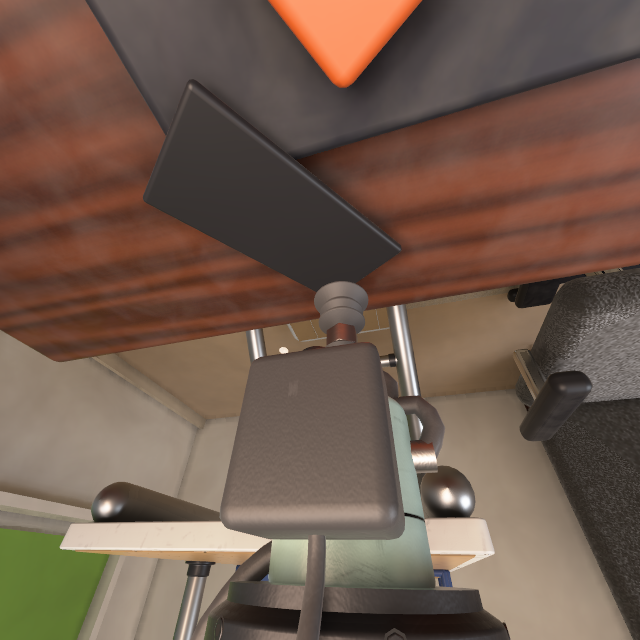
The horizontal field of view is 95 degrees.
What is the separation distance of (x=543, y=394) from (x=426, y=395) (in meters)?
1.53

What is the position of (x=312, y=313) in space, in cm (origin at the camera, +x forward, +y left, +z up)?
(36.5, 0.9, 0.8)

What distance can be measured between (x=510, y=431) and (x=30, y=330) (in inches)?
87.96

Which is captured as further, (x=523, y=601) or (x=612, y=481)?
(x=523, y=601)

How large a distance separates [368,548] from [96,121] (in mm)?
301

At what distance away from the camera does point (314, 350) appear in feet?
0.23

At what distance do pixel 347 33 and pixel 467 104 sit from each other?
0.302 ft

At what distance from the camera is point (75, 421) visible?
1555 mm

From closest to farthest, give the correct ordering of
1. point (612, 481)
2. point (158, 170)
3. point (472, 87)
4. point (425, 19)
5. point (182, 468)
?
point (425, 19) < point (472, 87) < point (158, 170) < point (612, 481) < point (182, 468)

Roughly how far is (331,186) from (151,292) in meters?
0.24

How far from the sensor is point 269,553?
0.07 m

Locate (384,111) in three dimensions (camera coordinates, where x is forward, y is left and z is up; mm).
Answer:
(187, -41, 133)

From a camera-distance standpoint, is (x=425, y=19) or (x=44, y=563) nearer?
(x=425, y=19)

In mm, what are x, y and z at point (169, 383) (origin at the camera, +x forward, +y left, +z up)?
(2036, 1049, -442)

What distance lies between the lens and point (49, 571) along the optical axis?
51.38 inches

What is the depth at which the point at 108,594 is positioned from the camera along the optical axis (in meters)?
1.46

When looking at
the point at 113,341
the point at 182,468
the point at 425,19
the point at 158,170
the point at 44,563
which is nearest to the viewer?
the point at 425,19

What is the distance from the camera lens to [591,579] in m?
1.35

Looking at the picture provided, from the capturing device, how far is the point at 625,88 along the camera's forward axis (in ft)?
0.63

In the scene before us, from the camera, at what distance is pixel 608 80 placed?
190 millimetres

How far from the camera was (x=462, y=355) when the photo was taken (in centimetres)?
170.1

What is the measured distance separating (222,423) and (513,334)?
217.9 cm

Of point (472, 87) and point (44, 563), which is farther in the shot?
point (44, 563)
